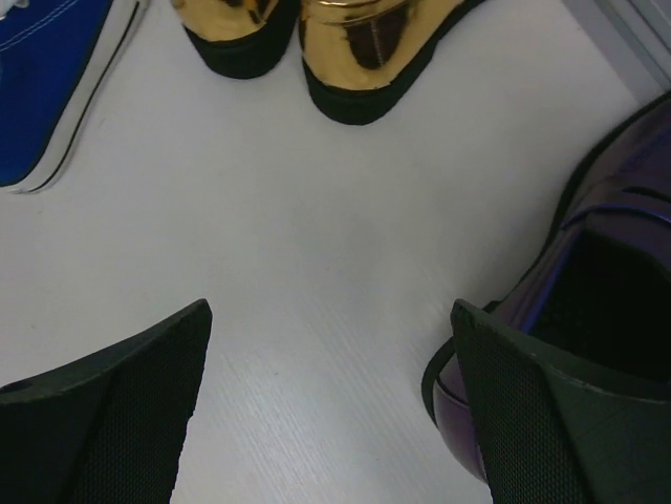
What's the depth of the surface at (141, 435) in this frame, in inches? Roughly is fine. Approximately 4 inches
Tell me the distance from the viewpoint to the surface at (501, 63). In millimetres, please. Approximately 286 millimetres
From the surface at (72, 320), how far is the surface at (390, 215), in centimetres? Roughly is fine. Approximately 25 centimetres
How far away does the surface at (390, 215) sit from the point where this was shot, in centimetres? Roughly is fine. Approximately 28 centimetres
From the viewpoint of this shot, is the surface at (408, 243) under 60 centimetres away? Yes
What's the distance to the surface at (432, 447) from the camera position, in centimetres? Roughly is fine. Approximately 27 centimetres
